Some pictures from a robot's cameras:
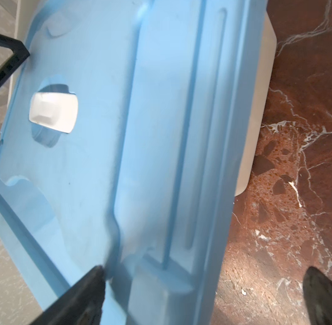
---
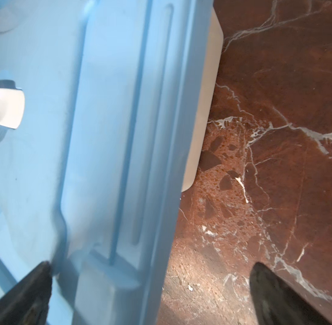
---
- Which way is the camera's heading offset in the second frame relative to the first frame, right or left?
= right
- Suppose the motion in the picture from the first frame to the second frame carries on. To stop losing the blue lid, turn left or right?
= left
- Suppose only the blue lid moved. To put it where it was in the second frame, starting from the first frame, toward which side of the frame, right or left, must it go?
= left
